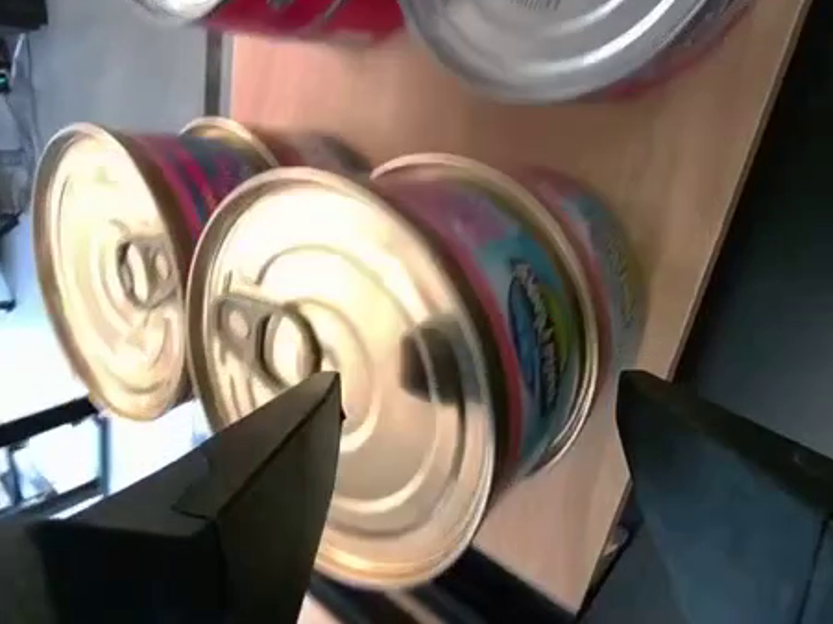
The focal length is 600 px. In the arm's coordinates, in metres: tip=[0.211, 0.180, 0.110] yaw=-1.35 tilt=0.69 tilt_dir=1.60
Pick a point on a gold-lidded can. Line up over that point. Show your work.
Gold-lidded can: at (390, 375)
Going straight down, the gripper lands at: (495, 397)
Offset right in the image ≈ -0.019 m
Offset up in the image ≈ 0.001 m
Image right, in the arm's axes = (cos(yaw), sin(yaw)) = (cos(-1.35), sin(-1.35)) = (0.219, -0.976)
Image up, in the arm's axes = (-sin(yaw), cos(yaw)) = (0.976, 0.219)
Move = offset right × image right + offset up × image up = -0.019 × (0.219, -0.976) + 0.001 × (0.976, 0.219) = (-0.003, 0.019) m
Target = tip + move = (0.211, 0.180) + (-0.003, 0.019) = (0.208, 0.199) m
Length of the move = √((-0.003)² + 0.019²) = 0.019 m
Lined up before the move (within 0.02 m)? 0.019 < 0.02, so yes
